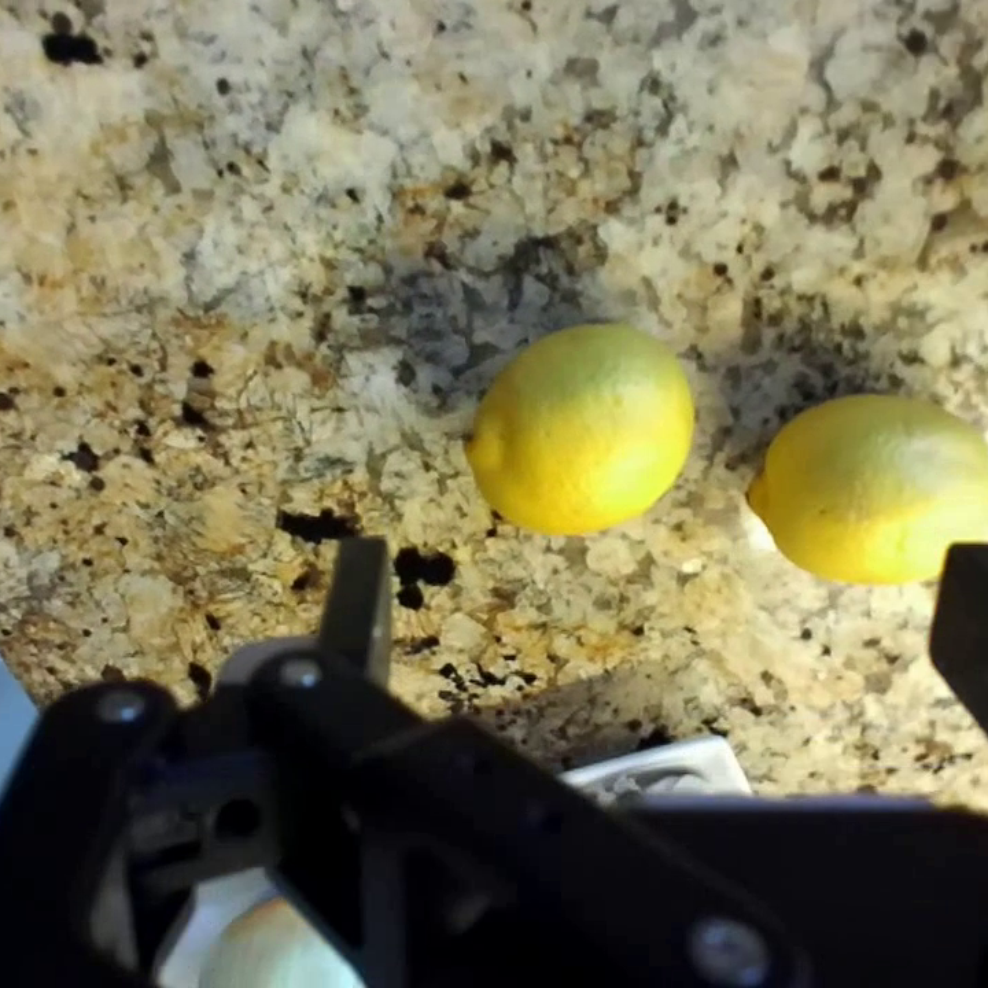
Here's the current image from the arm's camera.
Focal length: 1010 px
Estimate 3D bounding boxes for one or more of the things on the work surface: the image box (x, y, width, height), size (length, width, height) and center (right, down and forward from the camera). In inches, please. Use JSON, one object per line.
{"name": "yellow lemon", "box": [465, 324, 229, 211], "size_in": [2.5, 2.1, 2.5], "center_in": [1.0, -1.0, 12.0]}

